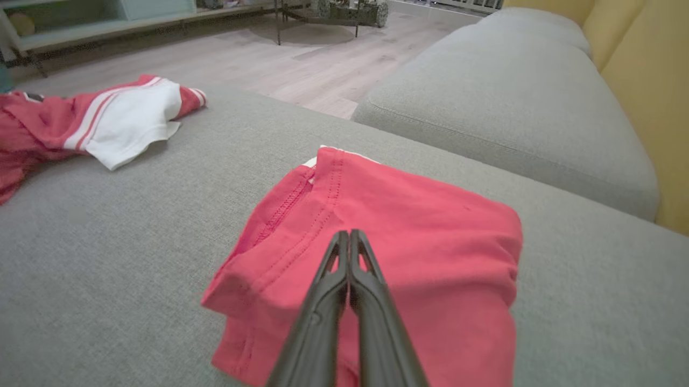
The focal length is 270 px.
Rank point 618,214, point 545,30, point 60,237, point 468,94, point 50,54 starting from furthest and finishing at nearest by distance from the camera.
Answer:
point 50,54
point 545,30
point 468,94
point 618,214
point 60,237

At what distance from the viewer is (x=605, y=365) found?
0.150 meters

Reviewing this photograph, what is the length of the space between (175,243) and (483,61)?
75.7 centimetres

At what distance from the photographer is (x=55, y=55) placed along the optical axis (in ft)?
5.039

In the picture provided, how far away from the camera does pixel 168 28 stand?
206.5cm

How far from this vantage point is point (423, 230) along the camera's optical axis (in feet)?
0.457

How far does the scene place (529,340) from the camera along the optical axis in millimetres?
160

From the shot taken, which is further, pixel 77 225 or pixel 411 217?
pixel 77 225

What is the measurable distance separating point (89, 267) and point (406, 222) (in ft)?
0.722

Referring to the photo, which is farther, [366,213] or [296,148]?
[296,148]

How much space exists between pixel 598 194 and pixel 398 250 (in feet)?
1.491

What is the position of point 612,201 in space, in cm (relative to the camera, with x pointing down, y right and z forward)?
(1.4, 41.0, 39.5)

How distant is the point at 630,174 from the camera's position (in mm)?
396

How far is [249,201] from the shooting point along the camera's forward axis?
0.764 ft

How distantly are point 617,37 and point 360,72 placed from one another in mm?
1157

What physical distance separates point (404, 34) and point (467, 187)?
8.398 feet

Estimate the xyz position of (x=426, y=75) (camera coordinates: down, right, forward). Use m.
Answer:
(-0.250, 0.176, 0.573)

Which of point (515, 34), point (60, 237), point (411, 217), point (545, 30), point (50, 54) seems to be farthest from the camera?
point (50, 54)

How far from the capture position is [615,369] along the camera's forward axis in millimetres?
148

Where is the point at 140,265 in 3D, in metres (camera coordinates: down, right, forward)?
(0.051, -0.143, 0.186)

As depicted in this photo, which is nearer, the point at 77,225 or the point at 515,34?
the point at 77,225

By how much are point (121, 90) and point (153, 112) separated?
0.066 m

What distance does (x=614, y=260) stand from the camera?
0.692 ft
